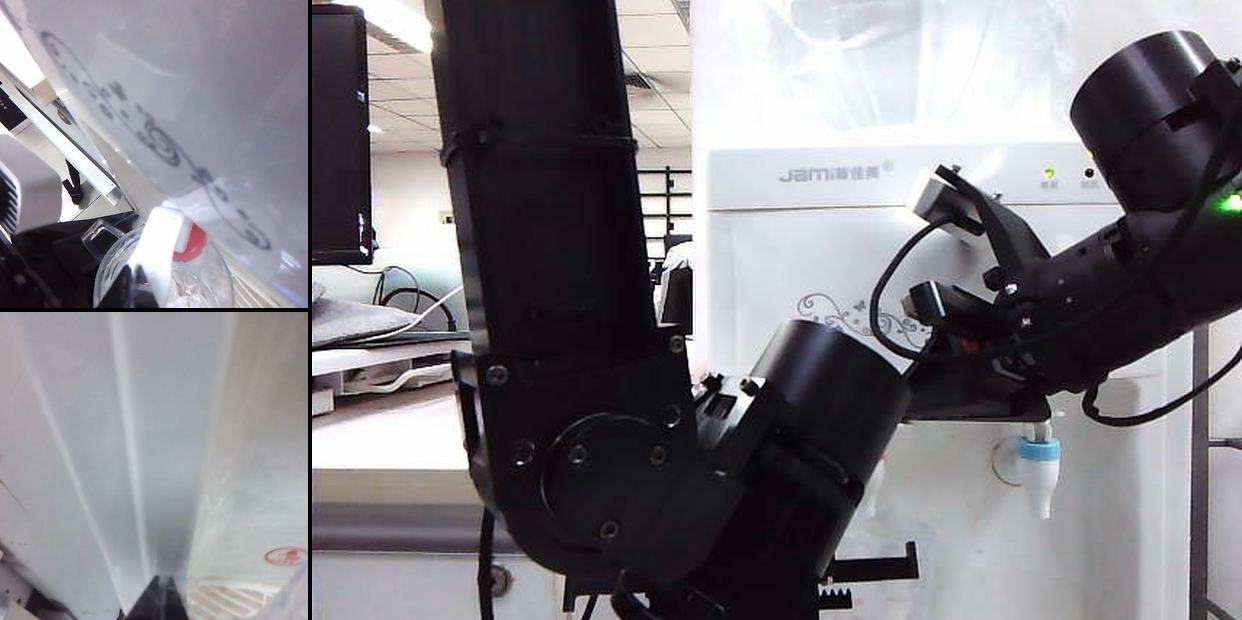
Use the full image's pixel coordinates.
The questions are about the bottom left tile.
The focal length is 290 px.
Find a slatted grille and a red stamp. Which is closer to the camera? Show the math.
Slatted grille: at (235, 597), depth ≈ 20.4 cm
Red stamp: at (287, 556), depth ≈ 17.0 cm
Depths: 17.0 < 20.4
Closer: red stamp
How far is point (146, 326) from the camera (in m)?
0.08
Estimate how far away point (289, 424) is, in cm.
9.7
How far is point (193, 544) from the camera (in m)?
0.17
